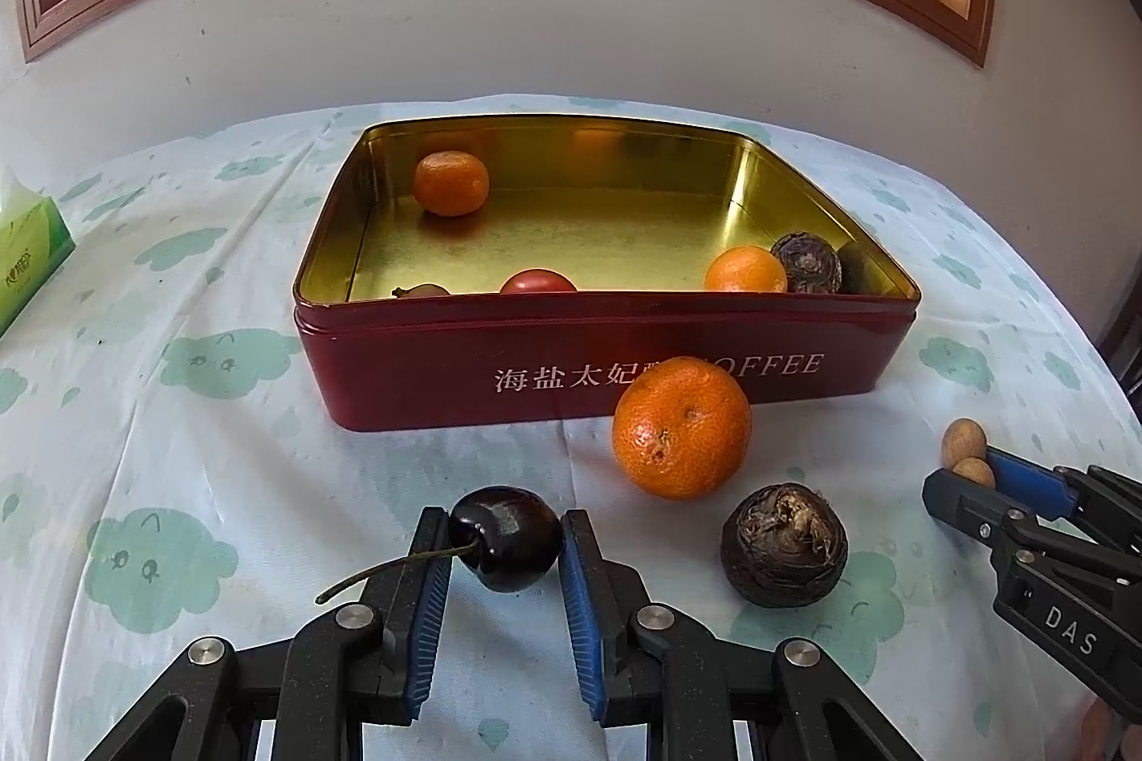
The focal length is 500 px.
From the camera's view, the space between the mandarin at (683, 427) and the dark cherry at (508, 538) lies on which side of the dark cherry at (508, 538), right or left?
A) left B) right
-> B) right
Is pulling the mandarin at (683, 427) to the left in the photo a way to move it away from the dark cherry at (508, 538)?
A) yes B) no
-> B) no
